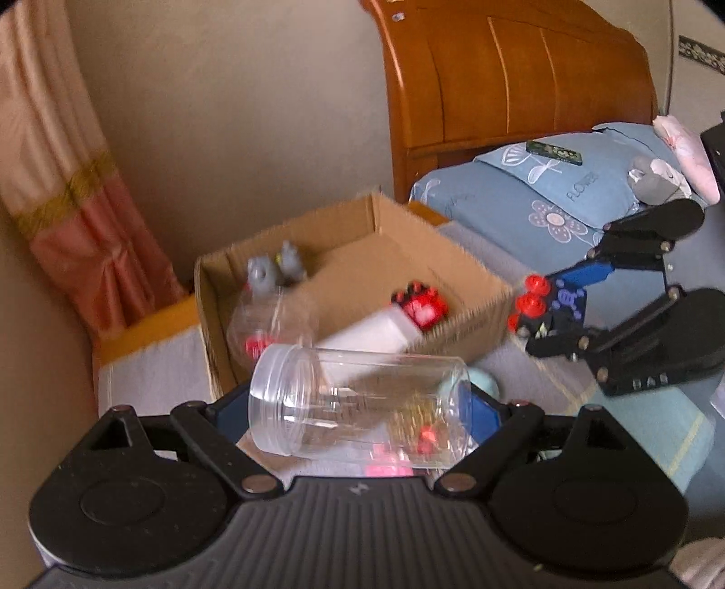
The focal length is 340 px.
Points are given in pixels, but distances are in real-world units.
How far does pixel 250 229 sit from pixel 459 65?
2.513ft

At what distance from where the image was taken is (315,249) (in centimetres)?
43.9

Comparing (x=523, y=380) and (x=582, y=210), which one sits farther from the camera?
(x=582, y=210)

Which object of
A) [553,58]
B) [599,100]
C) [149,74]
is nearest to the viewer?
[149,74]

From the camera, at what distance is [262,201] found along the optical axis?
0.920 metres

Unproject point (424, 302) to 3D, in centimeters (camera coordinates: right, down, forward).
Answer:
(6.2, -0.1, 31.3)

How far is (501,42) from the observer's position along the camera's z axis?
710mm

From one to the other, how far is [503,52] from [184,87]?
89.1cm

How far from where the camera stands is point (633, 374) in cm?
12.0

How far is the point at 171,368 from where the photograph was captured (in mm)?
340

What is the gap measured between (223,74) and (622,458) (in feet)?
3.086

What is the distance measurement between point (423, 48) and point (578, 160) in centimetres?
49.0

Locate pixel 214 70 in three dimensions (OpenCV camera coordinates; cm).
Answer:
(-35.7, -58.0, 63.1)

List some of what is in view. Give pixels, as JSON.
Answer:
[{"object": "clear jar", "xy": [358, 408]}]

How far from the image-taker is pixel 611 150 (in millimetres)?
761

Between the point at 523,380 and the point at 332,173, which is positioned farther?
the point at 332,173

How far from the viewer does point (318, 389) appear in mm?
115

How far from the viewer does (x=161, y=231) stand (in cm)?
82.2
